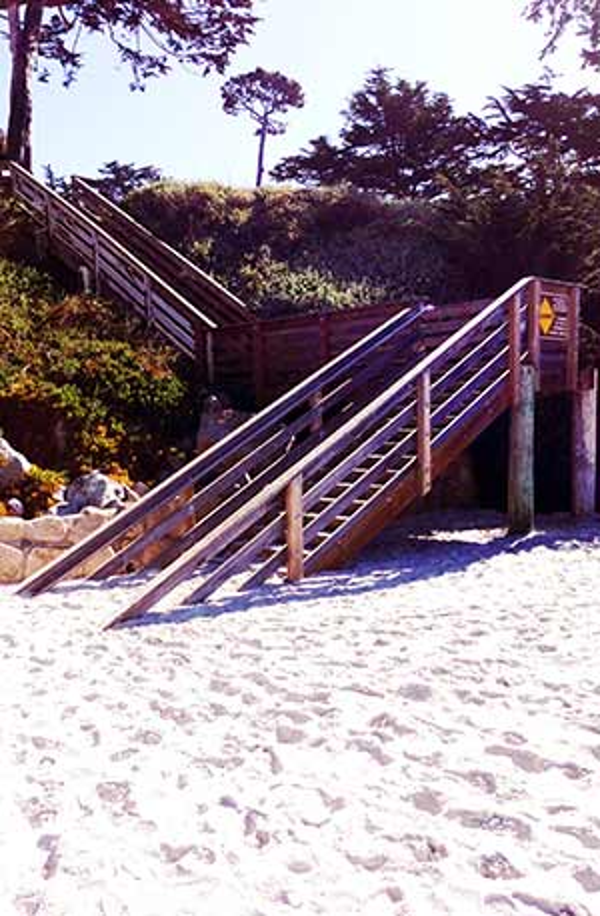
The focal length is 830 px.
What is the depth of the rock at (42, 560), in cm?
728.9
